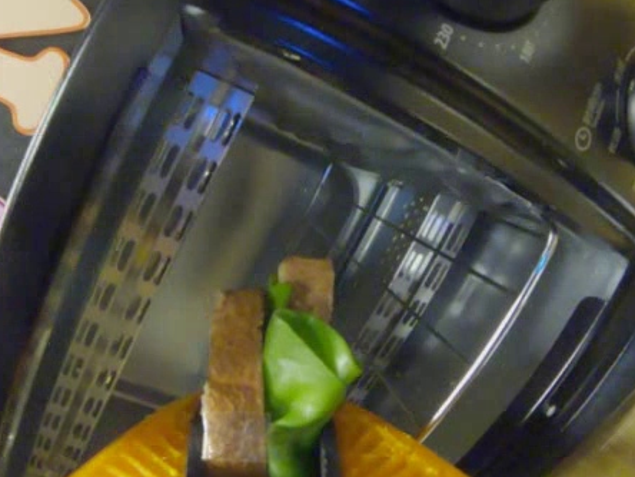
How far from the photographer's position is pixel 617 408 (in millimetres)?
126

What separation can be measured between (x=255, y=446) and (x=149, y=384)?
0.224 meters

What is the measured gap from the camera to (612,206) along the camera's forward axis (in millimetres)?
121

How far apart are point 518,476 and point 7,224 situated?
7.20 inches

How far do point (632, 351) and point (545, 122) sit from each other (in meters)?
0.093

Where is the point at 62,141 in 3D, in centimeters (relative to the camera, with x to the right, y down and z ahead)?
(-4.8, -2.1, 7.7)

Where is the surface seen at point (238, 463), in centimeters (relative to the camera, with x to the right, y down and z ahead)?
(-1.7, 6.1, 9.7)

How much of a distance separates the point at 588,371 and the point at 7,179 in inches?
23.90

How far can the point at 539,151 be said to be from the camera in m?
0.111

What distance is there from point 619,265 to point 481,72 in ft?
0.312

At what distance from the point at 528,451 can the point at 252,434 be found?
0.106m

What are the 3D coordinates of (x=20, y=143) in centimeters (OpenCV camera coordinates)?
(-35.8, -12.9, 47.5)

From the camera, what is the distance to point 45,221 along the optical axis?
0.080 m

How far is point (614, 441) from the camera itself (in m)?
0.133

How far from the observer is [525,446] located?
142 millimetres

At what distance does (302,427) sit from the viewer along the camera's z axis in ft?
0.354

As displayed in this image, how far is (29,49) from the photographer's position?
0.436 m

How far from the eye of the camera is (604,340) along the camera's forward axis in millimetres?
133
